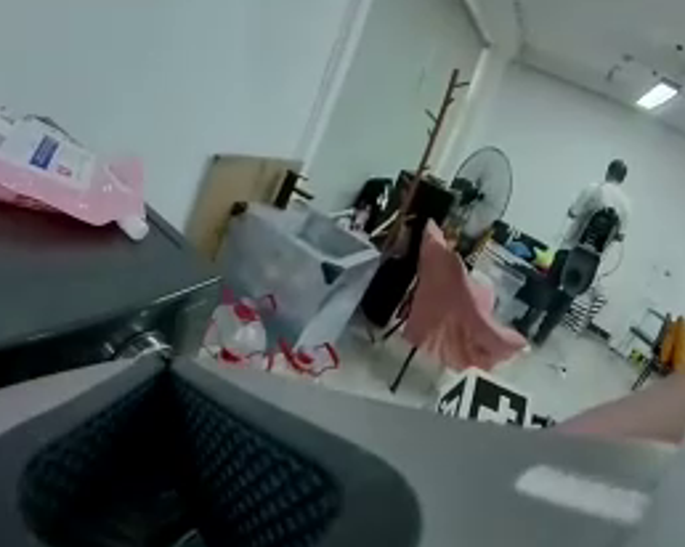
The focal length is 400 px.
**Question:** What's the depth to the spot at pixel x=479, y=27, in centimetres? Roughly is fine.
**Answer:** Around 397 cm.

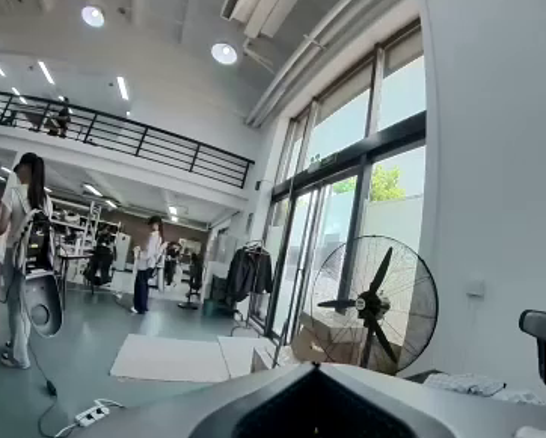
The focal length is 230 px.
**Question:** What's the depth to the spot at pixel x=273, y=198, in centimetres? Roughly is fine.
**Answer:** Around 416 cm.

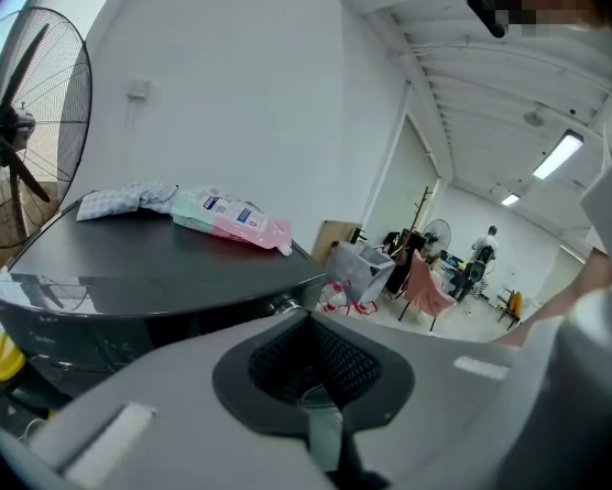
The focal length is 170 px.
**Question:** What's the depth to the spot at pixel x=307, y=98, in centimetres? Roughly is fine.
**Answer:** Around 75 cm.

